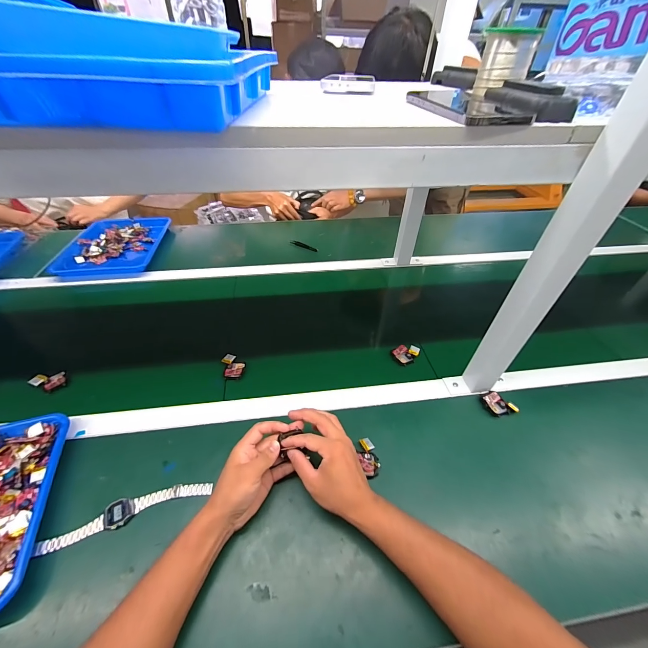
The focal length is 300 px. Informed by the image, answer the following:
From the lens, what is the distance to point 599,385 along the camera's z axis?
55.9 cm

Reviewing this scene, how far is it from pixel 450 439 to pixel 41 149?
0.598m

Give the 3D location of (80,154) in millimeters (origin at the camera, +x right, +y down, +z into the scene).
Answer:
(-200, -139, 243)

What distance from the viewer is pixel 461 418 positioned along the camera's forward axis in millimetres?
506

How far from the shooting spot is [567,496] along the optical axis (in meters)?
0.427

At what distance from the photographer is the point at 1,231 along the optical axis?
0.845 meters

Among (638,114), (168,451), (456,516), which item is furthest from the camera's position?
(168,451)

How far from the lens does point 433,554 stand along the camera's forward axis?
31.9 cm

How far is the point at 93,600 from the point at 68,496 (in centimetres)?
13.4

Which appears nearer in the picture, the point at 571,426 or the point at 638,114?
the point at 638,114

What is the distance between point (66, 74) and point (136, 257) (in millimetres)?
741

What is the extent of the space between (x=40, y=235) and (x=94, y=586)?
97.9 centimetres

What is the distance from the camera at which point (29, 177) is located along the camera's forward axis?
26.0 cm

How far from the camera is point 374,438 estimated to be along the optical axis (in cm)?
47.6

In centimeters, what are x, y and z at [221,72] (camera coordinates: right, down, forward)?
(-7.1, -17.5, 20.6)

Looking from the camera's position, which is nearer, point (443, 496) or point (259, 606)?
point (259, 606)

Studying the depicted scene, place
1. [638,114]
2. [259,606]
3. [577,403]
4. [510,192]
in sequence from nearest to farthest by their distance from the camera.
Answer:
[638,114] → [259,606] → [577,403] → [510,192]

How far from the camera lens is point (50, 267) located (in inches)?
30.19

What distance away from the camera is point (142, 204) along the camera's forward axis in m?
1.915

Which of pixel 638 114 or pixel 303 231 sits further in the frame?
pixel 303 231

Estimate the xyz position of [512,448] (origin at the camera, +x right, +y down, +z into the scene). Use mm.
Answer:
(304, 200, 475)

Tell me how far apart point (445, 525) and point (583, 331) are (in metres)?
0.527

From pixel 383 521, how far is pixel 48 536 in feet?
1.375
